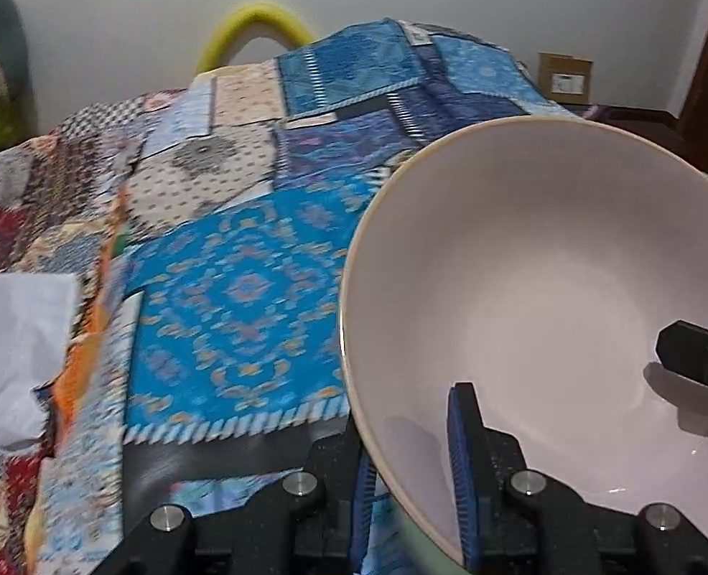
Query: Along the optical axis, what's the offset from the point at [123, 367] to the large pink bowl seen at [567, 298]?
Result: -144 millimetres
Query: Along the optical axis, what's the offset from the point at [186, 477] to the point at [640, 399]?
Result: -114 millimetres
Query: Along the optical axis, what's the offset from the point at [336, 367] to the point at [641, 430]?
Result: -171 millimetres
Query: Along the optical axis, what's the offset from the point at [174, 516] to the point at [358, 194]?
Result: 331 millimetres
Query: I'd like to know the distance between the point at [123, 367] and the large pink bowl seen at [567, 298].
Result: 300 millimetres
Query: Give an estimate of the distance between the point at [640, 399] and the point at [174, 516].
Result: 154 millimetres
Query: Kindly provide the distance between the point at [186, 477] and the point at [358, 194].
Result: 278 millimetres
